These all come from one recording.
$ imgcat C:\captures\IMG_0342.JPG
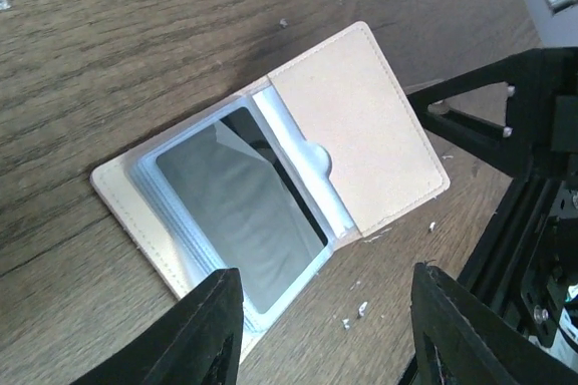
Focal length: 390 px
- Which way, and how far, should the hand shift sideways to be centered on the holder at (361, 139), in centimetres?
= right by 1.8
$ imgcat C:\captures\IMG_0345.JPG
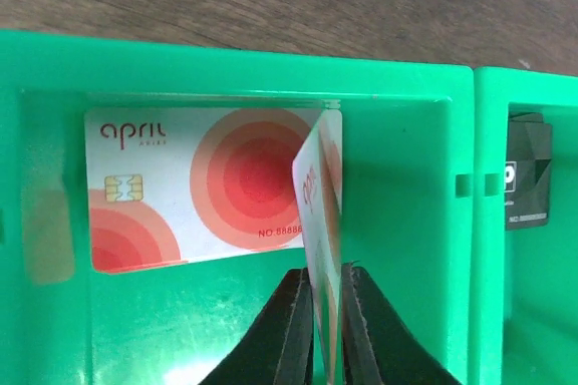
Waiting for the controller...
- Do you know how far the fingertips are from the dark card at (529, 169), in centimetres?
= 14.8
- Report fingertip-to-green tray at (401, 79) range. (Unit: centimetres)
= 5.8
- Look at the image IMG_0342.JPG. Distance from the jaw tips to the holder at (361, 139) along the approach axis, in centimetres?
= 11.8
